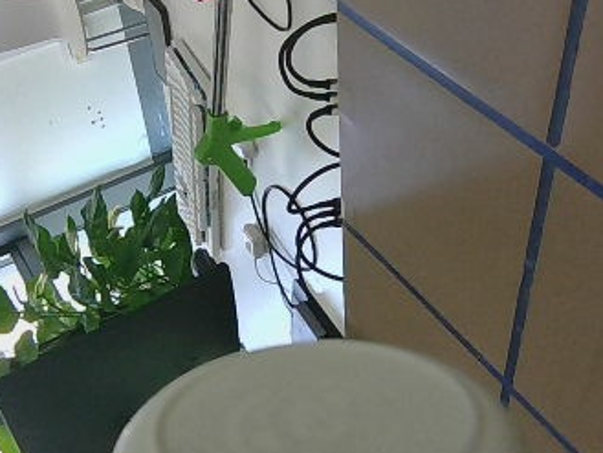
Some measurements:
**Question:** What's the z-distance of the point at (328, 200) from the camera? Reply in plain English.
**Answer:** The point at (328, 200) lies at roughly 0.938 m from the camera.

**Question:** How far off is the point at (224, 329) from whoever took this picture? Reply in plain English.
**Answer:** Along the camera's viewing axis, the point at (224, 329) is 1.127 m out.

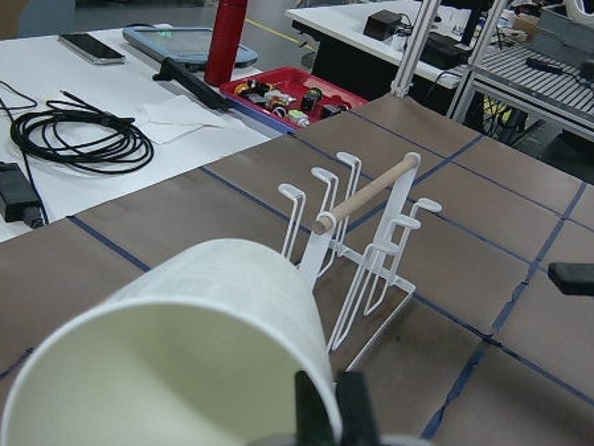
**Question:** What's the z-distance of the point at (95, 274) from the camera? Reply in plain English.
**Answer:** The point at (95, 274) lies at roughly 0.674 m from the camera.

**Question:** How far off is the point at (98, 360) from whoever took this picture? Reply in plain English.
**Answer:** Along the camera's viewing axis, the point at (98, 360) is 0.182 m out.

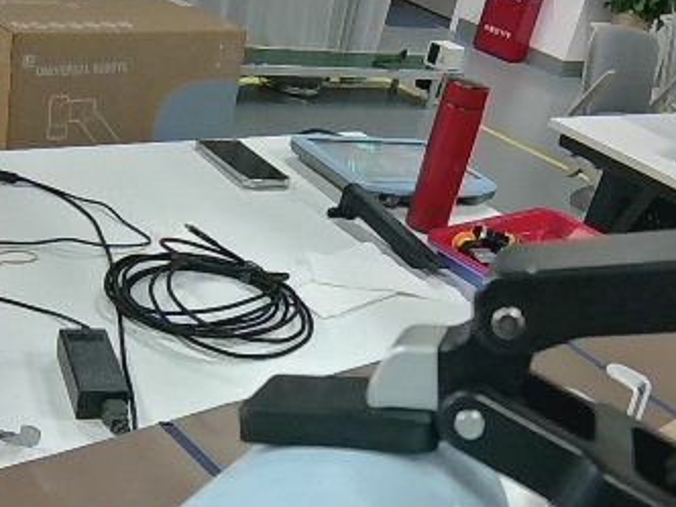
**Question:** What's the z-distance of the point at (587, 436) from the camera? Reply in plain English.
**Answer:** The point at (587, 436) lies at roughly 0.167 m from the camera.

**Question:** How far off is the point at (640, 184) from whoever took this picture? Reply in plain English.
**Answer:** Along the camera's viewing axis, the point at (640, 184) is 2.042 m out.

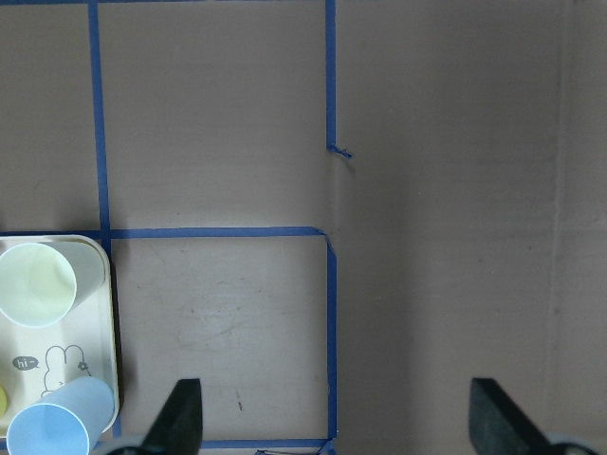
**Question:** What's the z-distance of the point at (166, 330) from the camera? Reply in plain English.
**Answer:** The point at (166, 330) lies at roughly 0.478 m from the camera.

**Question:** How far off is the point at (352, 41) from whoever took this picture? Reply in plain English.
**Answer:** Along the camera's viewing axis, the point at (352, 41) is 0.447 m out.

